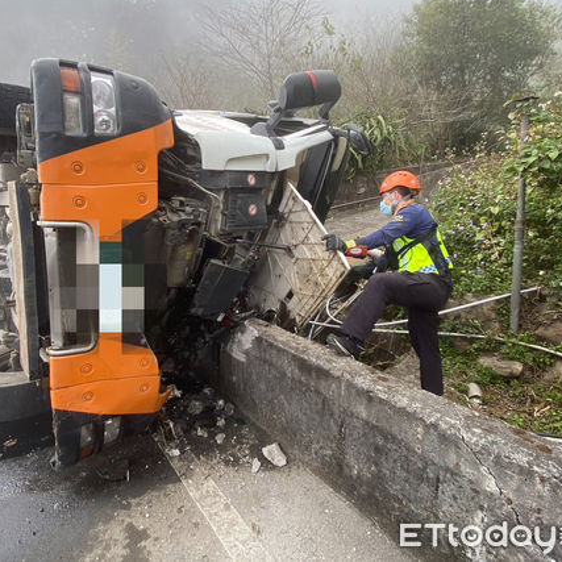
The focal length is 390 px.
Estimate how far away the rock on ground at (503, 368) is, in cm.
269.6
